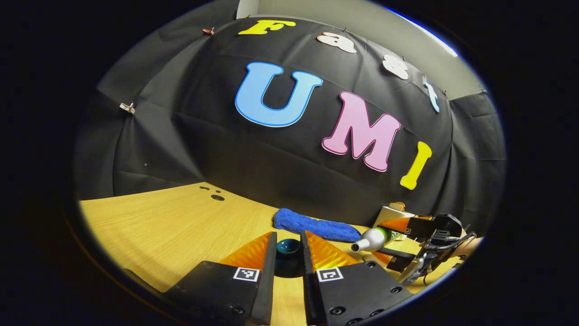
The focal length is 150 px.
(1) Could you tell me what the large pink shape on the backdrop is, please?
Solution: The letter M.
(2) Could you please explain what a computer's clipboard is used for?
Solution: It temporarily holds copied or cut content so that it can be pasted elsewhere.
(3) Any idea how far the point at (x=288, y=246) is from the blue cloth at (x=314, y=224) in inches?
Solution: roughly 16.6 in
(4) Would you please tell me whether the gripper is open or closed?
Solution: The gripper is open, with a gap between its two fingers.
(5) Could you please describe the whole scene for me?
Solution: A fisheye view shows a gripper with orange-tipped fingers over a light wooden table. On the table are a rolled blue cloth, a white and green bottle-like object, and some dark equipment to the right. Behind it hangs a black cloth with colourful letters reading "Fast UMI".
